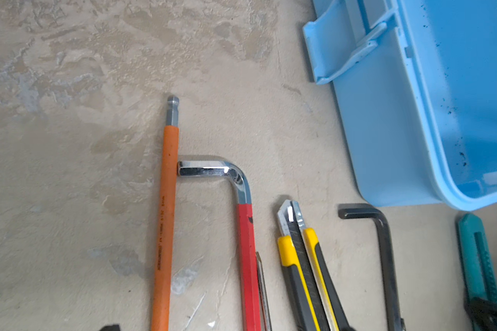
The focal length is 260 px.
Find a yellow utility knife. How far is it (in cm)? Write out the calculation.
Location: (318, 310)
Edge pixels: (296, 320), (342, 310)
Size in pixels = sqrt((342 - 296)^2 + (320 - 310)^2) = 47 px
True size ≈ 3.4 cm
Depth = focal length * true size / size in pixels = 260 * 3.4 / 47 = 18.8 cm
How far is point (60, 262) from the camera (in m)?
0.154
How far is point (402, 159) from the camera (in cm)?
17.2
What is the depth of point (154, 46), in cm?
18.9
